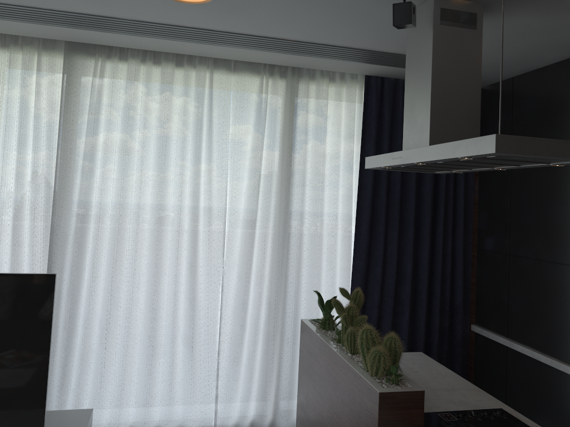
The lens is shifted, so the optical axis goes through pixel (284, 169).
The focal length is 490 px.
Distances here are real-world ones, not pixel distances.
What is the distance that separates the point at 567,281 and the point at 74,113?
3180 mm

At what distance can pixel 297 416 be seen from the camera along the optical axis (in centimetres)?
267

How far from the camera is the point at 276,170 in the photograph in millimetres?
3520

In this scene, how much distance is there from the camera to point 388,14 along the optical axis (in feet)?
7.93

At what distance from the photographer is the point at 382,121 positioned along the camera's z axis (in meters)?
3.63

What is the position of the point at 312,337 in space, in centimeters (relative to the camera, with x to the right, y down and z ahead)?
(14, 86, 250)

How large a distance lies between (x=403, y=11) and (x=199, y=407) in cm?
277

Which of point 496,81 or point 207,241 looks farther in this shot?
point 496,81

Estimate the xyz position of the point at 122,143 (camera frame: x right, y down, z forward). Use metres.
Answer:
(-1.06, -0.17, 3.21)

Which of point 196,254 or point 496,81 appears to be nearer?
point 196,254

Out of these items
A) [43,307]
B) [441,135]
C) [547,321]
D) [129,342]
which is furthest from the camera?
[129,342]

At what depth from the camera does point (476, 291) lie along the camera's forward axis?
3.67 m

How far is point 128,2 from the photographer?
2426mm

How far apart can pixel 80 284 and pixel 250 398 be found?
1.37 meters

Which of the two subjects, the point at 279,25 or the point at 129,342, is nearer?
the point at 279,25

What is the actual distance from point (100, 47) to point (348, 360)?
2.49 meters

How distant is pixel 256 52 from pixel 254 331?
6.17 ft

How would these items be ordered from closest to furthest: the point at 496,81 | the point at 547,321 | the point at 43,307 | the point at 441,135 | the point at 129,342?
1. the point at 43,307
2. the point at 441,135
3. the point at 547,321
4. the point at 129,342
5. the point at 496,81

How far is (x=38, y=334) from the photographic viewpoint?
187 cm

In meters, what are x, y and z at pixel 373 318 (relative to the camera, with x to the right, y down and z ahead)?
(0.63, 1.07, 3.53)

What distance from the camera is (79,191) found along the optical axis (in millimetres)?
3169

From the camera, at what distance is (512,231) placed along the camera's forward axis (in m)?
3.33

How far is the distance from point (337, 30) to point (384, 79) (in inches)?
42.0
